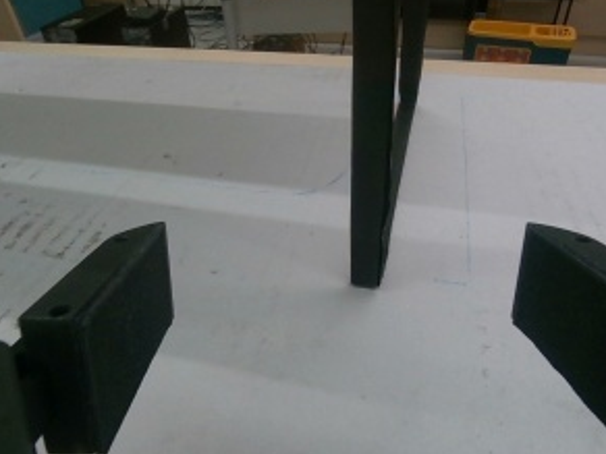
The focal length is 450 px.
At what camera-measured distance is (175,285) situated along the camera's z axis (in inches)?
7.00

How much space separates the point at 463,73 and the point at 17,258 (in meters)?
0.31

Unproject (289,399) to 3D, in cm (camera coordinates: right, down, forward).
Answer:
(-0.4, 5.3, 13.8)

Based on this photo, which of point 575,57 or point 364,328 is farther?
point 575,57

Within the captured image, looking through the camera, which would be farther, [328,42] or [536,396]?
[328,42]

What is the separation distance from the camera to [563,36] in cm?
146.1

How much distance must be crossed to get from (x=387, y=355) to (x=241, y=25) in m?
1.57

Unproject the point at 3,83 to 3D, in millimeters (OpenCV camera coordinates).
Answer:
(-247, -118, 366)

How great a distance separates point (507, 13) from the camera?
196.0 cm

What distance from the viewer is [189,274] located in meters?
0.18

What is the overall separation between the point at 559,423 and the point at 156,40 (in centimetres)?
159.5

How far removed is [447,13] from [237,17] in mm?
1063

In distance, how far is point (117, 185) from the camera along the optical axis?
0.772 ft

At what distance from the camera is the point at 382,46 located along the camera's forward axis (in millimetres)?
113

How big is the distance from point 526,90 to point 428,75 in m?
0.07

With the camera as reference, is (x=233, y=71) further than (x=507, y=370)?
Yes

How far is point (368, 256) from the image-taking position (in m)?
0.16

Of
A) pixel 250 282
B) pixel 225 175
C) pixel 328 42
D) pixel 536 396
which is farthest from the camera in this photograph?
pixel 328 42

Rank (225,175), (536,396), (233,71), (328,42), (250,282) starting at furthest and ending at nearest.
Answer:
(328,42) → (233,71) → (225,175) → (250,282) → (536,396)

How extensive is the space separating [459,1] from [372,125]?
7.227 ft

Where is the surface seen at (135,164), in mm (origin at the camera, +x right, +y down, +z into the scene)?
(-93, -35, 251)

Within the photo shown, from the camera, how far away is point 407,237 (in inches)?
7.65

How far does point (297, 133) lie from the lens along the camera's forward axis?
27.3cm
